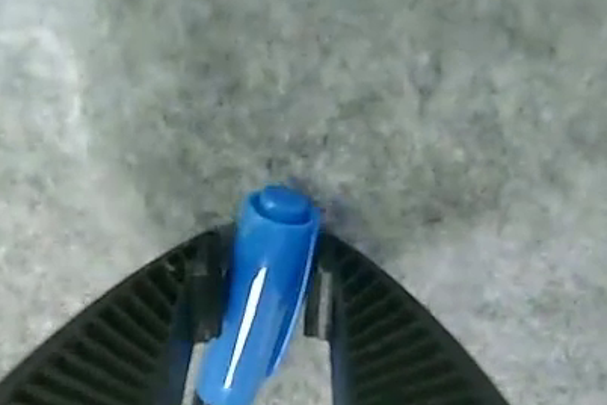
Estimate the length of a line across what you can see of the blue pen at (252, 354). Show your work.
Actual size: about 1.3 cm
Opposite edges: (208, 343), (280, 362)
Size in the image = sqrt((280 - 208)^2 + (362 - 343)^2) = 74 px
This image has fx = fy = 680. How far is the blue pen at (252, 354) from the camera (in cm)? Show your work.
Distance = focal length * actual size / size in the image = 680 * 1.3 / 74 = 11.9 cm
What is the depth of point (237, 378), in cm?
11.9
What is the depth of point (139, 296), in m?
0.107
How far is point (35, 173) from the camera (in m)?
0.118
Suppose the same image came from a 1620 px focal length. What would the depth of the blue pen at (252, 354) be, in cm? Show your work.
Distance = focal length * actual size / size in the image = 1620 * 1.3 / 74 = 28.5 cm
